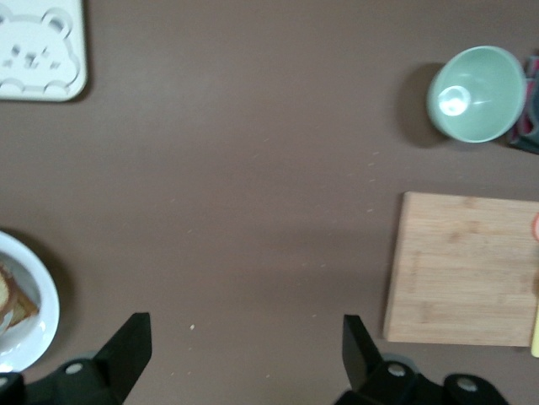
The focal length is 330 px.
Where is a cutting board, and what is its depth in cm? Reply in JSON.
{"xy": [465, 276], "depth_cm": 49.8}
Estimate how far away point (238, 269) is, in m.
0.487
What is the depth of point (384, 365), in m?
0.108
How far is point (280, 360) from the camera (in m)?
0.515
